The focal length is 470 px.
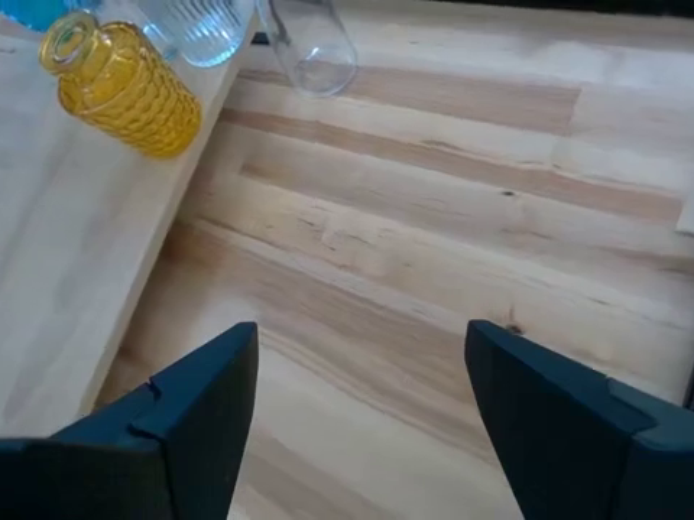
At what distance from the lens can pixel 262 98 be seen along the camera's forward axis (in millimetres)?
407

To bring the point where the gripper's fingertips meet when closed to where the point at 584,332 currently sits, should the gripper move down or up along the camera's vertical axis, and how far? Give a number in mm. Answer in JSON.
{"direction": "down", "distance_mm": 24}

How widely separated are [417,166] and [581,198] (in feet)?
0.361

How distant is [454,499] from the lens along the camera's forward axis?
27.7 centimetres

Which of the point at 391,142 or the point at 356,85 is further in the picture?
the point at 356,85

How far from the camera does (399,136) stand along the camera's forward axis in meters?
0.355

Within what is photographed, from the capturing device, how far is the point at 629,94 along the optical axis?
31.3 cm

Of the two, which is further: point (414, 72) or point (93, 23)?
point (414, 72)

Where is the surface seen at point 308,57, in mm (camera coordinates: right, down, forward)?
(-32, -166, 379)

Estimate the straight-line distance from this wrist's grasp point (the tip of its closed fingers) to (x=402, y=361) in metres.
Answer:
0.207

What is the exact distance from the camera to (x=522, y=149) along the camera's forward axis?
0.324m

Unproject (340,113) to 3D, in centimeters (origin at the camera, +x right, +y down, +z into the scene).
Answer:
(-0.6, -11.8, 37.8)

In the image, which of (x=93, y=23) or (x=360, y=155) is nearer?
(x=93, y=23)

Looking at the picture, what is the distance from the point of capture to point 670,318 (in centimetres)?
27.1

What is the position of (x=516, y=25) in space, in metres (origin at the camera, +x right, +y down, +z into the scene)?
(0.126, -0.174, 0.352)

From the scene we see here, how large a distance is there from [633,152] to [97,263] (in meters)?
0.384

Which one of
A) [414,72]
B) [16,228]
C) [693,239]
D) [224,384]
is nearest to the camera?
[224,384]

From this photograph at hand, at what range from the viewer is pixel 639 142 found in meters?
0.302

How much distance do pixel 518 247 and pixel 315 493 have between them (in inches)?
8.11

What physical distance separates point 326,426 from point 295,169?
7.76 inches

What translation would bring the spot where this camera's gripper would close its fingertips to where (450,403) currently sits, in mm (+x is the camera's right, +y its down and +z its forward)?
(58, 70, 183)

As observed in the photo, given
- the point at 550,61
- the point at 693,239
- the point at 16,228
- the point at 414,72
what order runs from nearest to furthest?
1. the point at 693,239
2. the point at 550,61
3. the point at 414,72
4. the point at 16,228

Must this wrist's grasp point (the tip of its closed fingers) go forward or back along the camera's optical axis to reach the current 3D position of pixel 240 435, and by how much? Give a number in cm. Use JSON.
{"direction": "back", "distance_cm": 2.3}

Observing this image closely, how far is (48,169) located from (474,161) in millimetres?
363

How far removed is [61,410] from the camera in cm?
32.4

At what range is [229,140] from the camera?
0.406 meters

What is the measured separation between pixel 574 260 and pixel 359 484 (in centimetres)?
19.4
